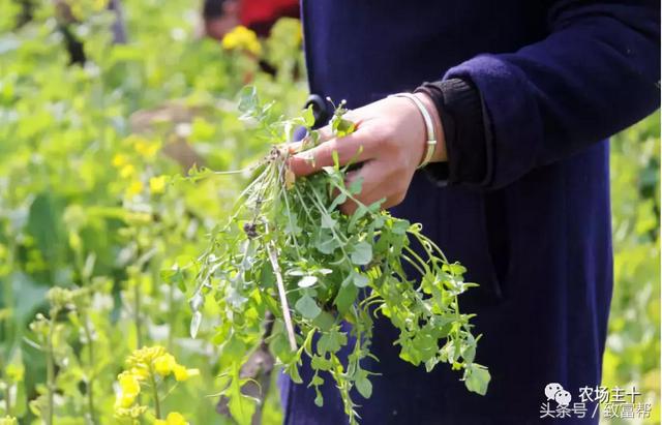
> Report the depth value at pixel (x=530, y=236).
The depth of pixel (x=530, y=236) is 164 cm.
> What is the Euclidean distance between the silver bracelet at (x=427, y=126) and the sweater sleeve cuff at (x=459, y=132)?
Measured in 3D, the distance from the silver bracelet at (x=427, y=126) to the sweater sleeve cuff at (x=459, y=132) is 4 cm.
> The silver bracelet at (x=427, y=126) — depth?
The silver bracelet at (x=427, y=126) appears at a camera distance of 148 cm.
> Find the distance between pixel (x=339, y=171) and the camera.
The distance between the camera and pixel (x=339, y=171) comes out to 140 cm.
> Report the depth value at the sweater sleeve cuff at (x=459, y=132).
In camera coordinates, the sweater sleeve cuff at (x=459, y=132) has a depth of 150 cm.
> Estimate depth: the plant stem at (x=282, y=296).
Along the camera's viewing axis, the plant stem at (x=282, y=296) is 136 cm out.
